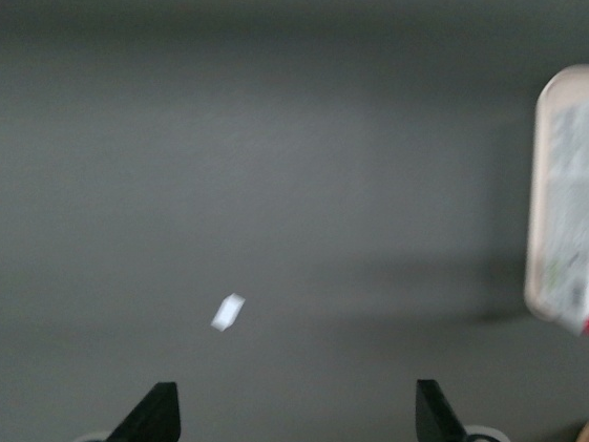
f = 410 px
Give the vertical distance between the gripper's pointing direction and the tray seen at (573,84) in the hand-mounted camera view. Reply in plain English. In the wrist camera image, the vertical offset of the tray seen at (573,84) from the gripper's pointing line is 7.3 in up.
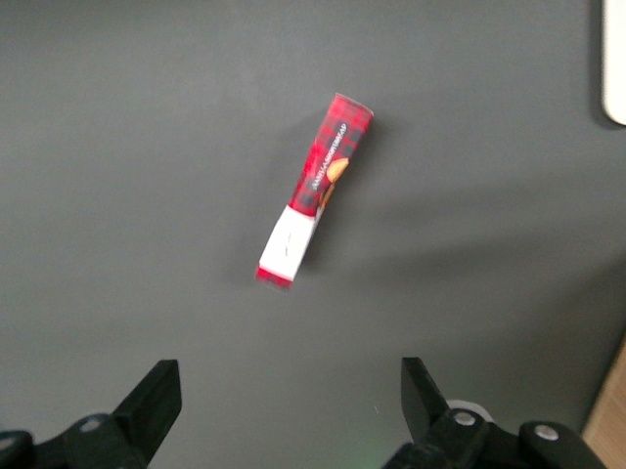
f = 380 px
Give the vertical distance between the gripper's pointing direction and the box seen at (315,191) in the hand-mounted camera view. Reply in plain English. In the wrist camera image, the vertical offset of the box seen at (315,191) from the gripper's pointing line is 2.5 in up.
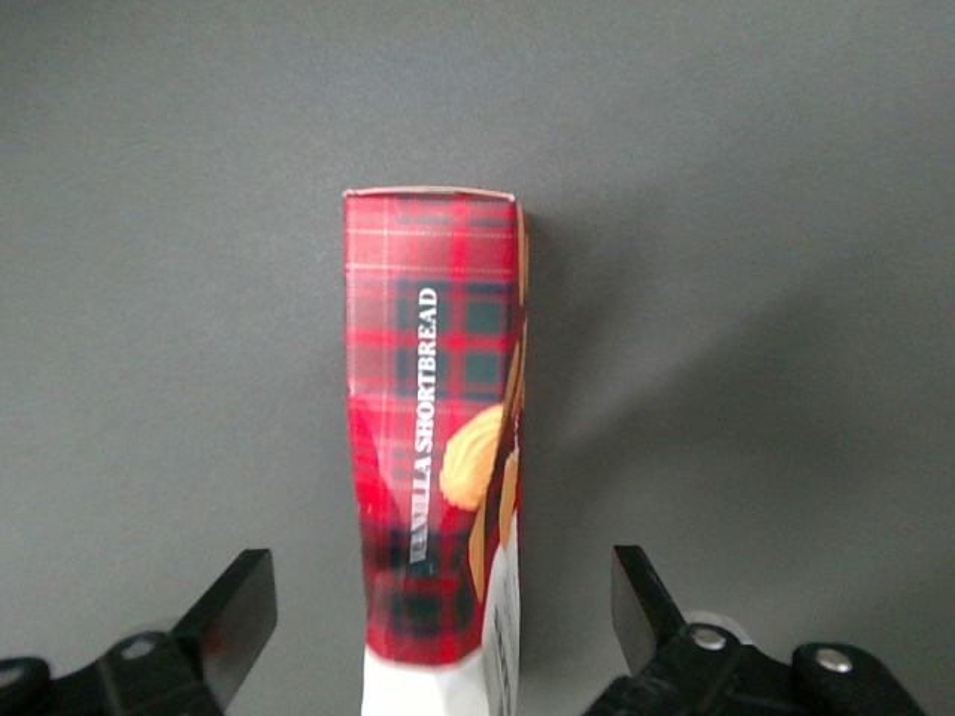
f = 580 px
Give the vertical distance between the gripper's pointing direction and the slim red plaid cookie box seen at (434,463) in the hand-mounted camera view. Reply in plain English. In the wrist camera image, the vertical offset of the slim red plaid cookie box seen at (434,463) from the gripper's pointing line is 1.3 in up.
